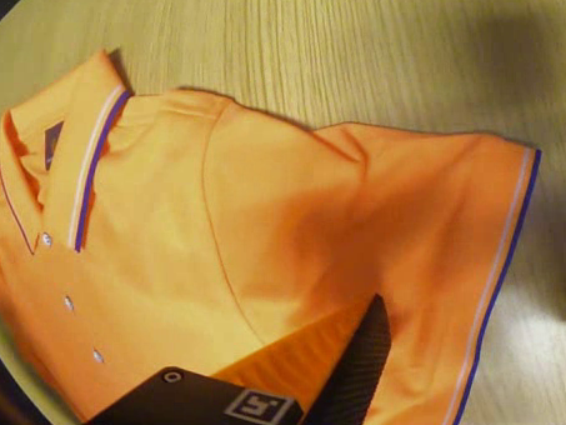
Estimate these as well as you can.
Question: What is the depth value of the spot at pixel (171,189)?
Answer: 19.5 centimetres.

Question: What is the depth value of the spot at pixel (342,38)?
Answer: 15.3 centimetres.

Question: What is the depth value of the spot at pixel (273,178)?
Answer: 16.8 centimetres.

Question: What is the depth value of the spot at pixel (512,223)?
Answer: 12.7 centimetres.

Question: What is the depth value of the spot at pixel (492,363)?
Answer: 13.5 centimetres.

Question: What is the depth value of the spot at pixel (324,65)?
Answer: 15.7 centimetres.

